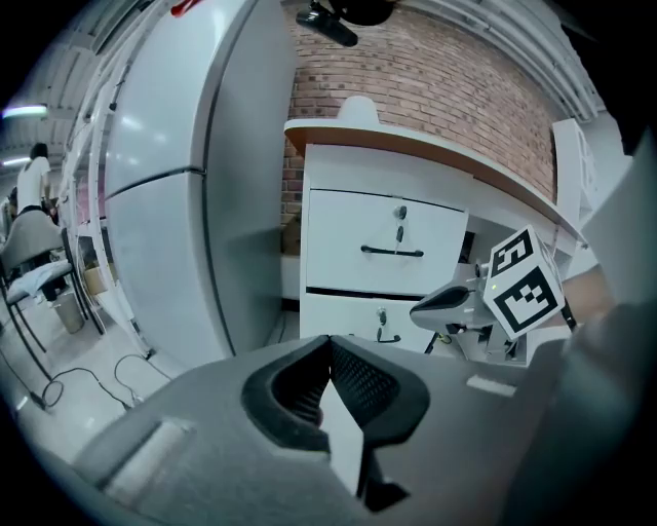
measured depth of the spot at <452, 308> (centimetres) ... 15.7
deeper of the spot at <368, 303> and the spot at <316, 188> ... spot at <368, 303>
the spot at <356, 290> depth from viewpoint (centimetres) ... 29.7
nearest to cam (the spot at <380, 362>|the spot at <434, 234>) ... spot at <380, 362>
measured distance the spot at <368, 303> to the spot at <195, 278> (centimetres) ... 35.1
